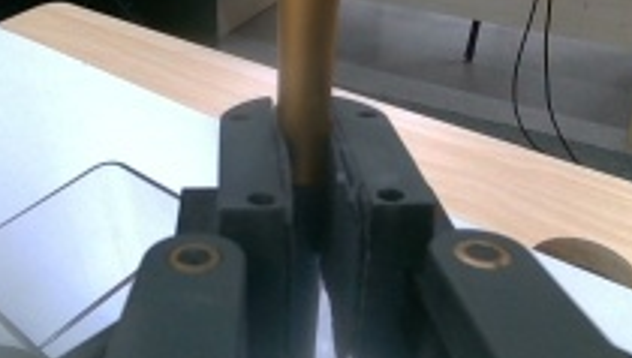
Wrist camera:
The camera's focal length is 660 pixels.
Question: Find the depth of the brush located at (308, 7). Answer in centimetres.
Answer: 8.7 cm

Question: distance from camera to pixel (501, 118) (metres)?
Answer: 1.560 m

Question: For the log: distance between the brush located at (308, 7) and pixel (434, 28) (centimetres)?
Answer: 191.1 cm

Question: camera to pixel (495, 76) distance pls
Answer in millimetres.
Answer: 1697 mm

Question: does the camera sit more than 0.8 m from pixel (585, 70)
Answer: yes

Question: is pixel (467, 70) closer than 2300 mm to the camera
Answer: yes

